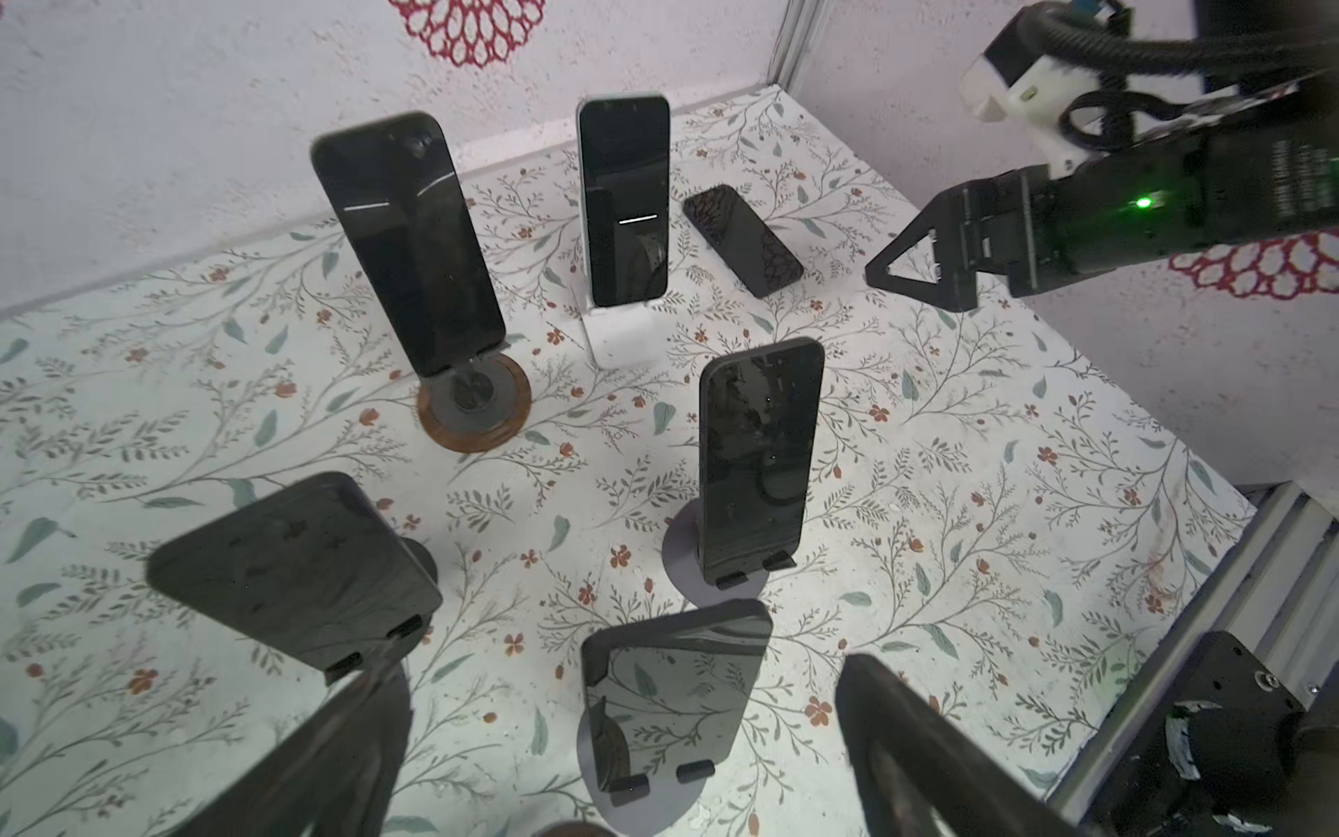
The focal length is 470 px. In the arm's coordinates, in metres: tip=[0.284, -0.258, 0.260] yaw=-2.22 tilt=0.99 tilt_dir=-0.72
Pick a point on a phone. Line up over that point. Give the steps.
Phone: pixel (674, 689)
Going straight down, the gripper lands at: (599, 692)
Gap right in the picture ≈ 0.031 m
Gap up in the picture ≈ 0.001 m
Picture right, in the arm's axes = (cos(yaw), sin(yaw)) = (cos(-2.22), sin(-2.22)) = (-0.605, -0.797)
Picture up, in the arm's axes = (-sin(yaw), cos(yaw)) = (0.797, -0.605)
Move = gap right × picture right + gap up × picture up = 0.031 × (-0.605, -0.797) + 0.001 × (0.797, -0.605) = (-0.018, -0.025) m
Goal = tip + move = (0.284, -0.258) + (-0.018, -0.025) = (0.266, -0.283) m
Length of the move = √((-0.018)² + (-0.025)²) = 0.031 m
Lined up before moving (within 0.02 m)? 0.031 ≥ 0.02, so no
